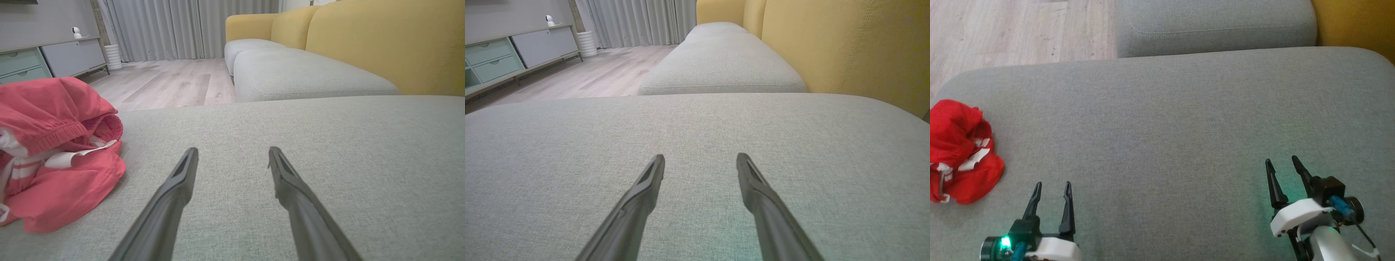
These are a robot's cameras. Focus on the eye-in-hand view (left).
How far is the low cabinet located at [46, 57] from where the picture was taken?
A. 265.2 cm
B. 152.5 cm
B.

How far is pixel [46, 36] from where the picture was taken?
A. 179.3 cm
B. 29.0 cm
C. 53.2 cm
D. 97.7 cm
A.

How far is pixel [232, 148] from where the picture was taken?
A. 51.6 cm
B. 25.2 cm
B.

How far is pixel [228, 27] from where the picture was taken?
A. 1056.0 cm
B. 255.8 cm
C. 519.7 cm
B.

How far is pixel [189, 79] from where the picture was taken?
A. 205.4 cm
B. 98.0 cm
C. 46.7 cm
A.

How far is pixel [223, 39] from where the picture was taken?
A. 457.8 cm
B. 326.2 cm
B.

